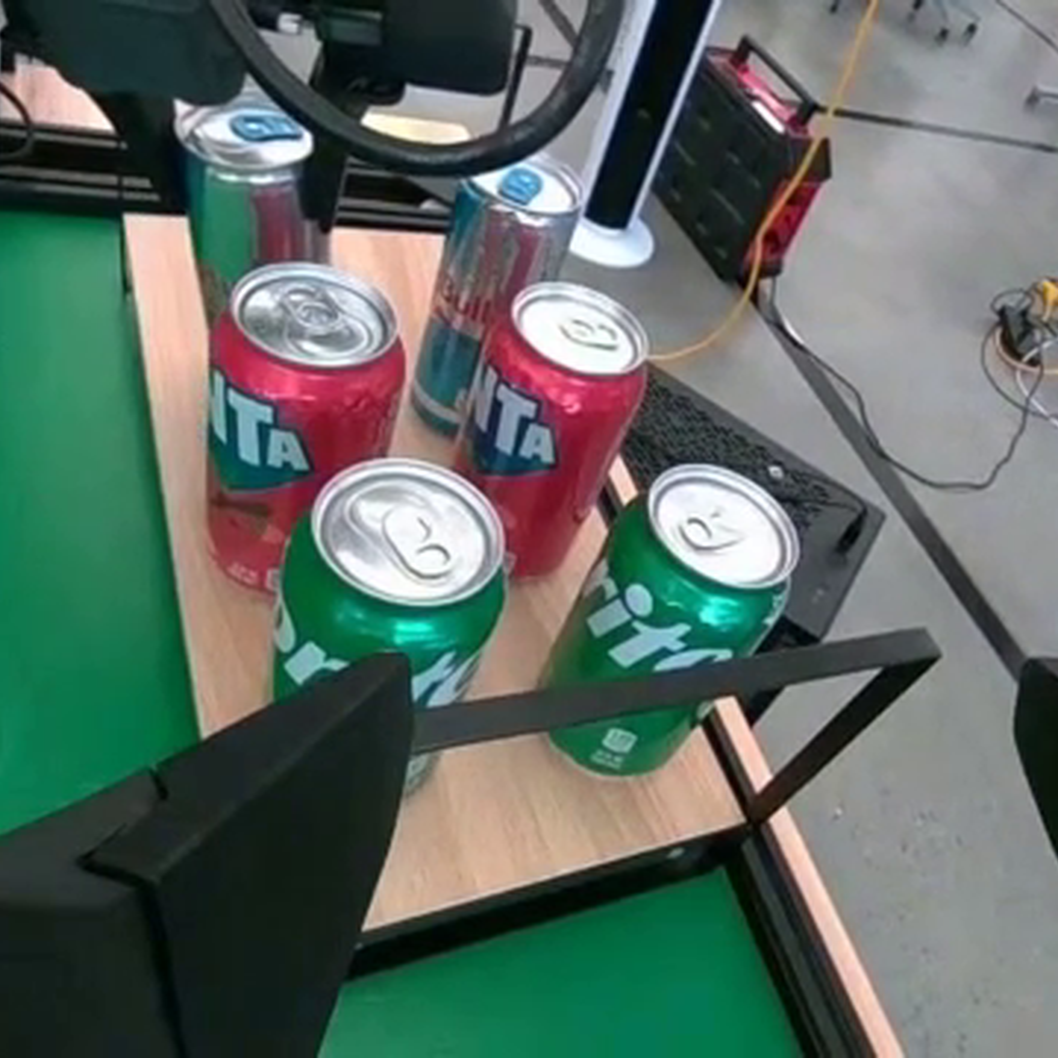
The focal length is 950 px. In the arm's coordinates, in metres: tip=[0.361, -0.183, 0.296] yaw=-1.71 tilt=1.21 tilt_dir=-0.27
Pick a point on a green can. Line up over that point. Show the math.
Green can: pixel (689, 577)
Going straight down, the gripper lands: below the picture
Error right in the picture ≈ 0.047 m
Error up in the picture ≈ 0.142 m
Picture right, in the arm's axes = (cos(yaw), sin(yaw)) = (cos(-1.71), sin(-1.71)) = (-0.139, -0.990)
Picture up, in the arm's axes = (-sin(yaw), cos(yaw)) = (0.990, -0.139)
Move = error right × picture right + error up × picture up = 0.047 × (-0.139, -0.990) + 0.142 × (0.990, -0.139) = (0.134, -0.066) m
Target = tip + move = (0.361, -0.183) + (0.134, -0.066) = (0.495, -0.249) m
Distance to move = √(0.134² + (-0.066)²) = 0.149 m
Lined up before the move (within 0.02 m)? 0.149 ≥ 0.02, so no
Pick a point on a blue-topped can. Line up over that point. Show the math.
Blue-topped can: pixel (518, 204)
Going straight down, the gripper lands: below the picture
Error right in the picture ≈ -0.031 m
Error up in the picture ≈ 0.310 m
Picture right, in the arm's axes = (cos(yaw), sin(yaw)) = (cos(-1.71), sin(-1.71)) = (-0.139, -0.990)
Picture up, in the arm's axes = (-sin(yaw), cos(yaw)) = (0.990, -0.139)
Move = error right × picture right + error up × picture up = -0.031 × (-0.139, -0.990) + 0.310 × (0.990, -0.139) = (0.311, -0.012) m
Target = tip + move = (0.361, -0.183) + (0.311, -0.012) = (0.672, -0.195) m
Distance to move = √(0.311² + (-0.012)²) = 0.311 m
Lined up before the move (within 0.02 m)? 0.311 ≥ 0.02, so no
